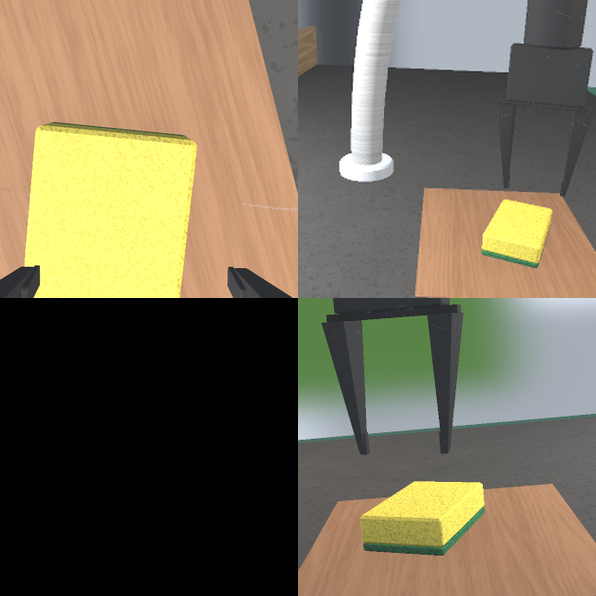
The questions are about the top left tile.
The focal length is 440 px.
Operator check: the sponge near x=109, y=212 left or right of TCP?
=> left
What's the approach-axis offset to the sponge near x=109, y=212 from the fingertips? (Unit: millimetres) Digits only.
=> 39
